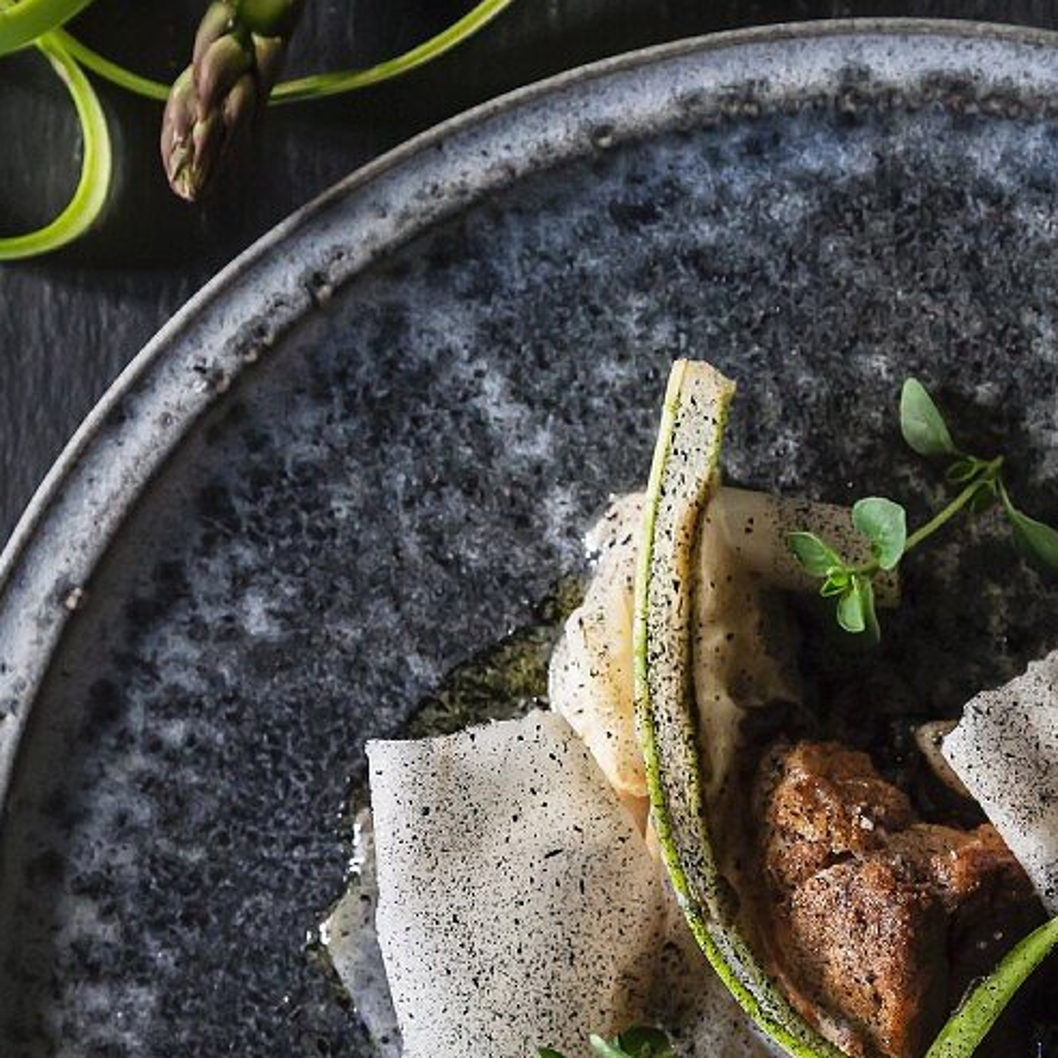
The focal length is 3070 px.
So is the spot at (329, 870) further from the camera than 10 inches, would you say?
yes
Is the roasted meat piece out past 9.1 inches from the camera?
yes
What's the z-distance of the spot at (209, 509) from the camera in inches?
17.7
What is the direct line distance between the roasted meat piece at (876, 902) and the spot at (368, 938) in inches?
3.1
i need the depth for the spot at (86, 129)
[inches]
17.9
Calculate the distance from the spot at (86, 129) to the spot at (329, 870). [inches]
4.5
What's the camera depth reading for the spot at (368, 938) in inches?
17.8
